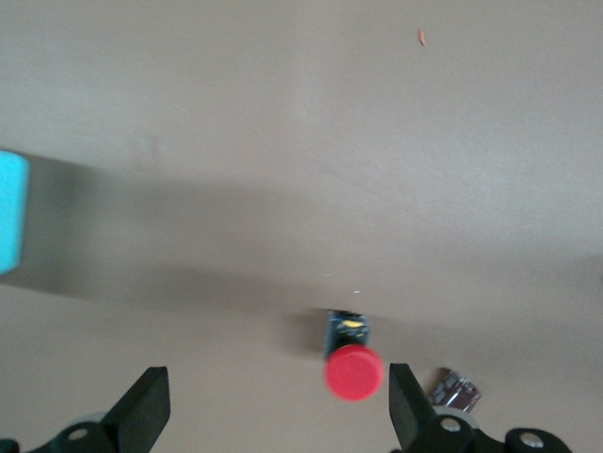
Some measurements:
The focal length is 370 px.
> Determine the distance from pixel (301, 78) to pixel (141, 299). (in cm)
approx. 22.2cm
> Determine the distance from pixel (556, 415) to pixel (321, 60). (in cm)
approx. 36.9cm
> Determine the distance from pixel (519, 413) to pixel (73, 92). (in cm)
approx. 46.3cm
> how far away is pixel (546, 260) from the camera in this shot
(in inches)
approx. 12.2in
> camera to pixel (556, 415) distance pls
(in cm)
approx. 32.8cm
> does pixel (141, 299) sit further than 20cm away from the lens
yes
